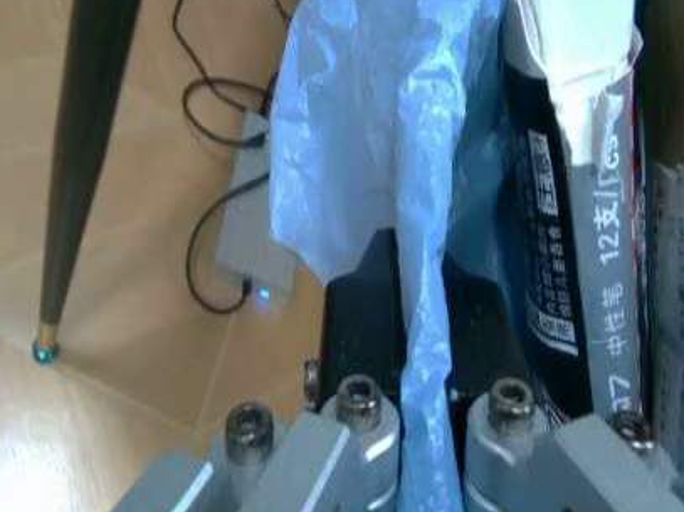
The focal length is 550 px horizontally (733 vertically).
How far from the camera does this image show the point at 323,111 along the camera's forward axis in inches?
5.54

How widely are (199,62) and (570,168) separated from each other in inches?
40.78

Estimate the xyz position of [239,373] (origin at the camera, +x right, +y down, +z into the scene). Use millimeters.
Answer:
(-164, 144, 879)

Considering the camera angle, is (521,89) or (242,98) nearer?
(521,89)

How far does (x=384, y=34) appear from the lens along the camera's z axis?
4.81 inches

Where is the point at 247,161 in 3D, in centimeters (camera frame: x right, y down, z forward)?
(-17.1, -12.8, 100.1)

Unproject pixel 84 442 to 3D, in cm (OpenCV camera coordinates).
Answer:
(-35.9, 19.6, 76.3)

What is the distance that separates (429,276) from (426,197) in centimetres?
1.1

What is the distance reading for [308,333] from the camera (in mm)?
949

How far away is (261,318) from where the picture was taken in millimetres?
926

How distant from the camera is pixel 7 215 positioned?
829 mm

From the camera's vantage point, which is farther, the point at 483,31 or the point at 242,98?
the point at 242,98

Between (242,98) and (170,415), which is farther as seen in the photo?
(242,98)

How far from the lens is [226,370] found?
2.861 ft

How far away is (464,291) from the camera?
0.114 m

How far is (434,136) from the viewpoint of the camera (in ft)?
0.314

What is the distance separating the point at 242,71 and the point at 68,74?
2.120ft

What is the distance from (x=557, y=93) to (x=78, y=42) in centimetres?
43.1

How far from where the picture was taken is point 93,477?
0.753 metres

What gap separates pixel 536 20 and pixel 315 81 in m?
0.059

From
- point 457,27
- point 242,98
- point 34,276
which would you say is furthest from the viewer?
point 242,98

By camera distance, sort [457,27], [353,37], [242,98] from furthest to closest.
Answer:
[242,98]
[353,37]
[457,27]

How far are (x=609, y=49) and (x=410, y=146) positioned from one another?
0.046 metres
